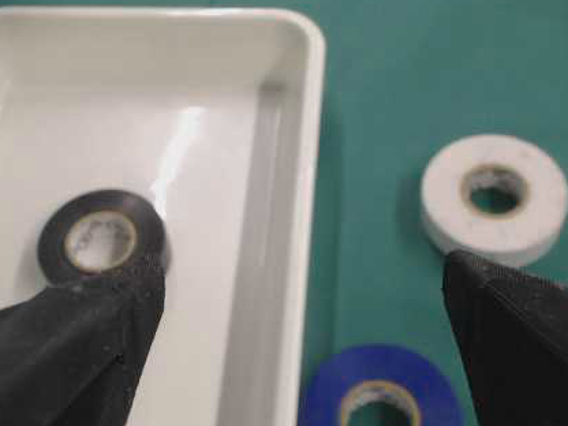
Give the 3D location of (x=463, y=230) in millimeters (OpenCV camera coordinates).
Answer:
(93, 9, 452)

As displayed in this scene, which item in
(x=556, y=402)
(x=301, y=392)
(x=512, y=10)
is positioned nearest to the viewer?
(x=556, y=402)

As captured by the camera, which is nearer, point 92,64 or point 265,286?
point 265,286

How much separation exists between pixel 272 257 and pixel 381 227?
0.210 feet

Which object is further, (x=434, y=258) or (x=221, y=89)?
(x=221, y=89)

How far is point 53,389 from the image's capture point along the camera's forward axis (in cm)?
9.5

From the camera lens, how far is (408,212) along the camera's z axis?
1.580 feet

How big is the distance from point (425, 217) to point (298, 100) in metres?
0.101

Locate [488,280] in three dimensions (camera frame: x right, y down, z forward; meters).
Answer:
(0.030, 0.010, 0.127)

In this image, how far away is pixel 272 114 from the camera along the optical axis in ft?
1.738

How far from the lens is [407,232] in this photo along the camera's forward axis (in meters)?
0.475

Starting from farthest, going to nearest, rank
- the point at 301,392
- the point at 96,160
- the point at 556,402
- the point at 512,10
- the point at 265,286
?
the point at 512,10, the point at 96,160, the point at 265,286, the point at 301,392, the point at 556,402

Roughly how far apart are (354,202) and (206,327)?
0.110 metres

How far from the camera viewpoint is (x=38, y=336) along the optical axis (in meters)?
0.096

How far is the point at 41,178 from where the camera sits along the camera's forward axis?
51.2 centimetres

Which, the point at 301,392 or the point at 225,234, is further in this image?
the point at 225,234

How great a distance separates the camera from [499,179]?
48.2 cm

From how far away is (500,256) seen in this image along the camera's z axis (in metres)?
0.448

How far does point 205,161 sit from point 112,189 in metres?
0.056

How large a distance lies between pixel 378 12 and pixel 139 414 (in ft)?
0.990

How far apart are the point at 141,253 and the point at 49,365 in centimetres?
36.4

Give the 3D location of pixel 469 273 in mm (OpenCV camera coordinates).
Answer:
(29, 10, 136)

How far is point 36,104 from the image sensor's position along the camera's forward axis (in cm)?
54.6
